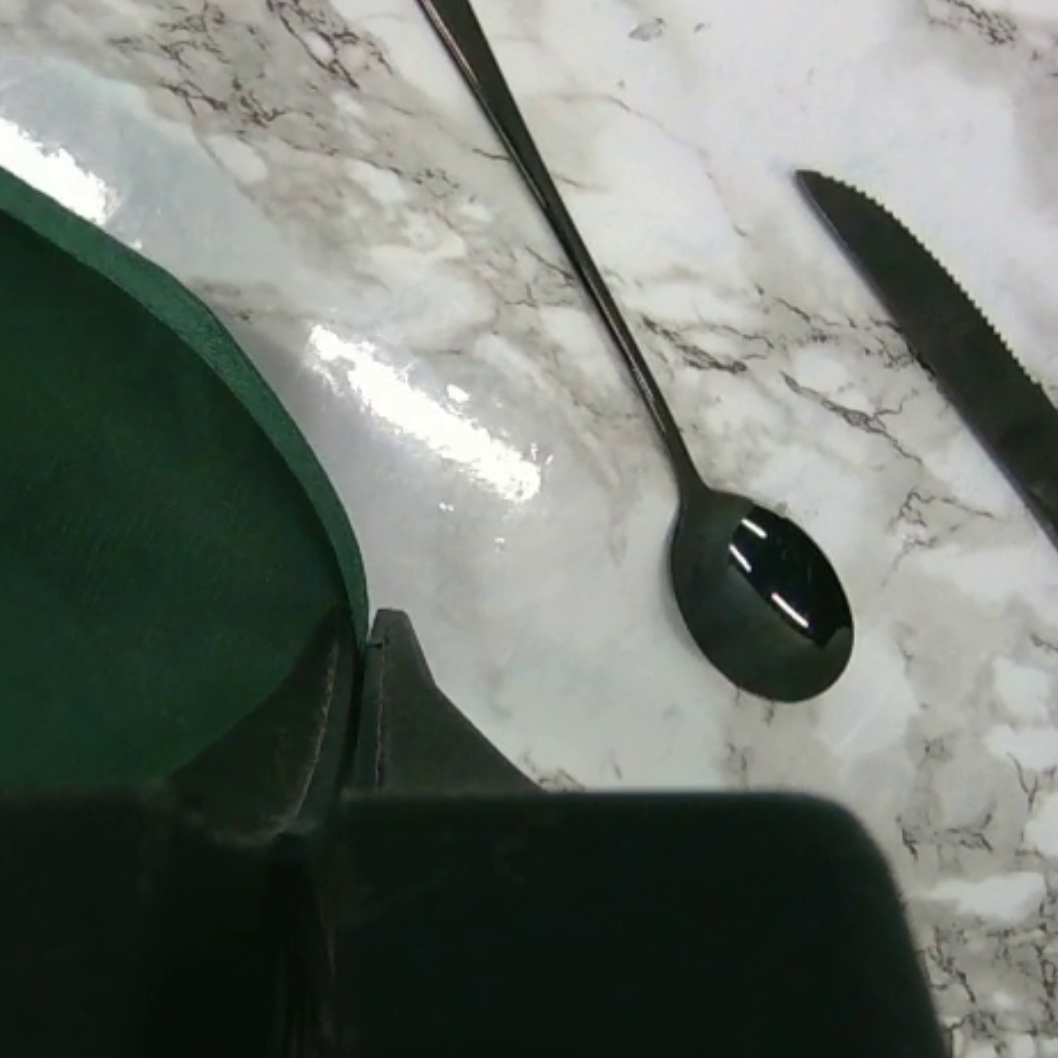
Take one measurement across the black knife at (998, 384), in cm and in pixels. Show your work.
Real span ≈ 2.0 cm
Opposite edges: (960, 412), (1022, 368)
Span in the image = √((1022 - 960)² + (412 - 368)²) = 76 px
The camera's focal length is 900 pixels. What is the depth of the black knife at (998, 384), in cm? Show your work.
Depth = focal length × real span / span in the image = 900 × 2.0 / 76 = 23.7 cm
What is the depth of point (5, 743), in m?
0.223
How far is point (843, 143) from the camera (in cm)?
21.3
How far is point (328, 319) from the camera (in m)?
0.201
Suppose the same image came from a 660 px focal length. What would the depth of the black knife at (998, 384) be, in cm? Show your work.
Depth = focal length × real span / span in the image = 660 × 2.0 / 76 = 17.4 cm
